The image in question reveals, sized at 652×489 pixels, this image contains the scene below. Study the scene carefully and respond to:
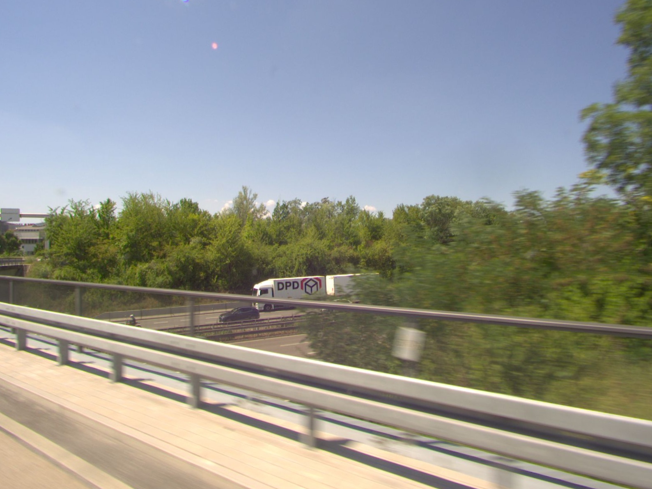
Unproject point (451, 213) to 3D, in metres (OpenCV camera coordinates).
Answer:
(24.46, -5.87, 80.20)

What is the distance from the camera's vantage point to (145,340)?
111 ft

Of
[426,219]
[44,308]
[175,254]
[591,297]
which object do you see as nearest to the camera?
[44,308]

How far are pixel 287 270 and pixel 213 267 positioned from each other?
10.7m

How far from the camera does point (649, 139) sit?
826cm

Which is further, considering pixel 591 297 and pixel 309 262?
pixel 309 262

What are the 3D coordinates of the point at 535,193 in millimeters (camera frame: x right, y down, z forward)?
(5260, -1236, 10415)

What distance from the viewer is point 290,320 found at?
39753mm

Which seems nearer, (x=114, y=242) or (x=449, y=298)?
(x=449, y=298)

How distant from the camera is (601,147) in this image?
28.2 feet

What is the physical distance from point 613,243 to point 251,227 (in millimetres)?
60139

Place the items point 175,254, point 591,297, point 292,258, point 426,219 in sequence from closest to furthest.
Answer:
1. point 591,297
2. point 175,254
3. point 292,258
4. point 426,219

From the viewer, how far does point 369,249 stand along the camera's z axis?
231 ft

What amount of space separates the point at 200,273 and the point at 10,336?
50.2m

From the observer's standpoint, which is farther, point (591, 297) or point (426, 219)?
point (426, 219)

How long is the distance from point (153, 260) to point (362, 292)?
5026cm

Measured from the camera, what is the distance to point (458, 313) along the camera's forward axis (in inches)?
335

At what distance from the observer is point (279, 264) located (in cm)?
5972

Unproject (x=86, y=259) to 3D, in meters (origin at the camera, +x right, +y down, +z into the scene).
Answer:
(-34.83, 2.08, 57.09)

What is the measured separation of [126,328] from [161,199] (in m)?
59.3

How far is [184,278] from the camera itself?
5494 centimetres

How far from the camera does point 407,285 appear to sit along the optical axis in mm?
9029

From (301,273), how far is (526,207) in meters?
52.4
